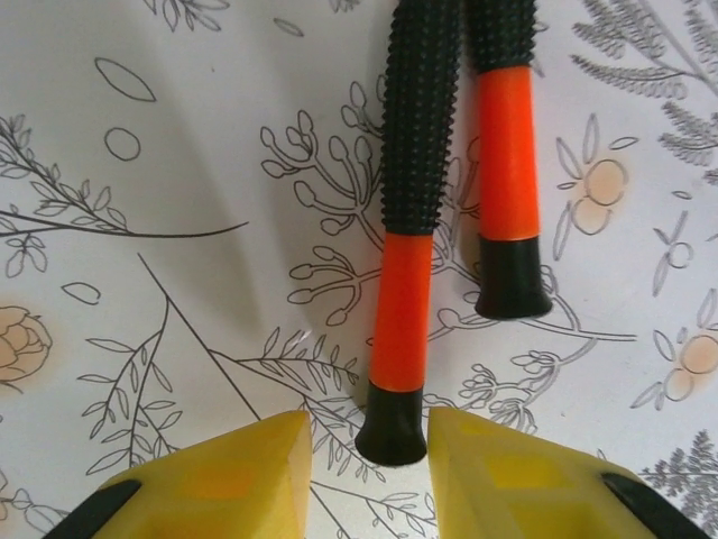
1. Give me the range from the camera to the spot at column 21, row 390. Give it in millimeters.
88 mm
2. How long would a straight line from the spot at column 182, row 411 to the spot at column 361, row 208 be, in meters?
0.059 m
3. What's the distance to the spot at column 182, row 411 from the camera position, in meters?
0.095 m
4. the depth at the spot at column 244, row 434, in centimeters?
8.0 cm
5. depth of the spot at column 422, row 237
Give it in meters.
0.089 m
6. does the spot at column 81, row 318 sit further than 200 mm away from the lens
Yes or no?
no
